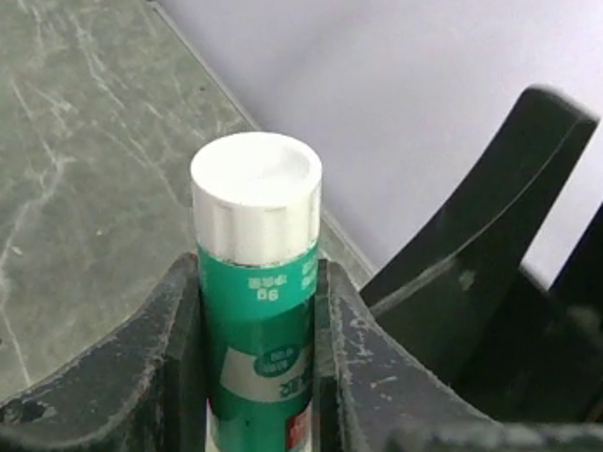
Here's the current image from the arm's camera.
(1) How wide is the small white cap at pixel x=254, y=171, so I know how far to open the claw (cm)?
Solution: 1.8
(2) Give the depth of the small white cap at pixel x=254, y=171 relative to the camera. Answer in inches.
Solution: 4.3
